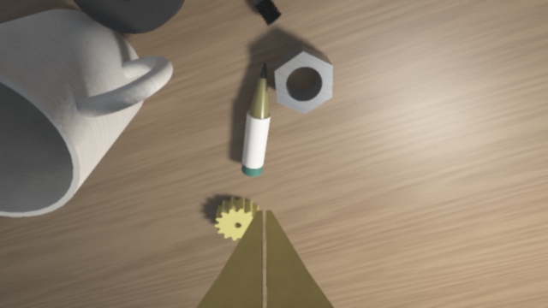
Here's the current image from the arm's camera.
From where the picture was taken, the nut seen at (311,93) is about 9 inches away.
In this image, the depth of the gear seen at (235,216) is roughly 11 inches.
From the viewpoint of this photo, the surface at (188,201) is 11 inches away.
